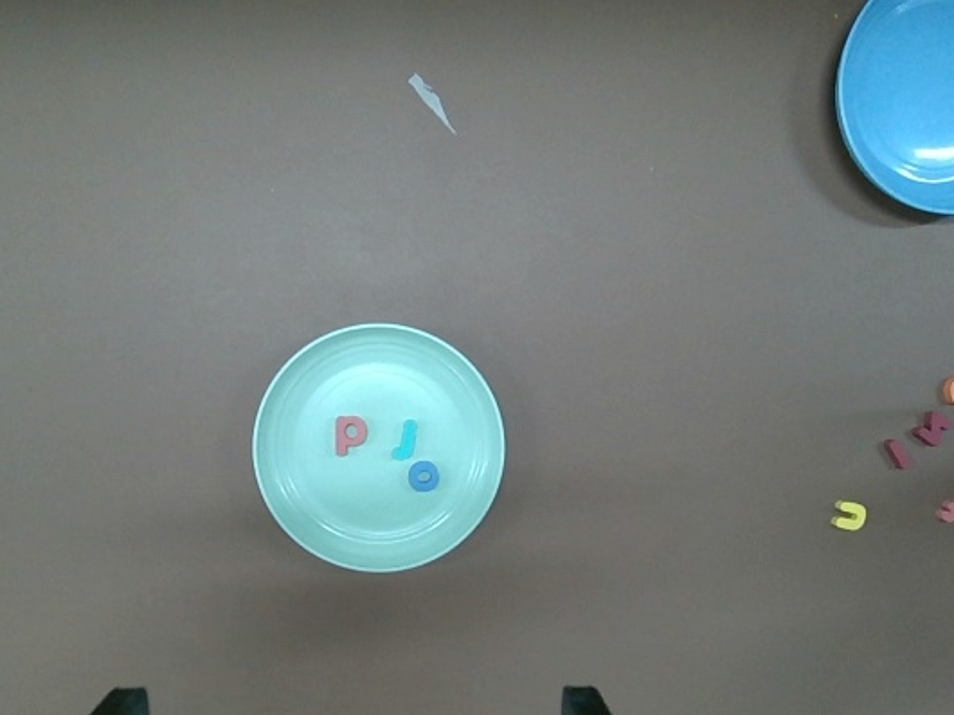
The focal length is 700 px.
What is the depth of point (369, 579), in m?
0.586
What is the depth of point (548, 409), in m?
0.575
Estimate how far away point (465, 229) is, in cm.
55.6
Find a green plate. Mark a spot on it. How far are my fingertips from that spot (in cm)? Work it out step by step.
Where the fingertips would meet: at (357, 702), depth ≈ 16.4 cm
Green plate: at (378, 438), depth ≈ 56.4 cm
Forward = object depth − fingertip depth = 56.4 − 16.4 = 40.0 cm
Right of the fingertips ≈ -0.8 cm
Down from the fingertips ≈ -6.2 cm
Total distance = √(forward² + right² + down²) = √(40.0² + (-0.8)² + (-6.2)²) = 40.5 cm
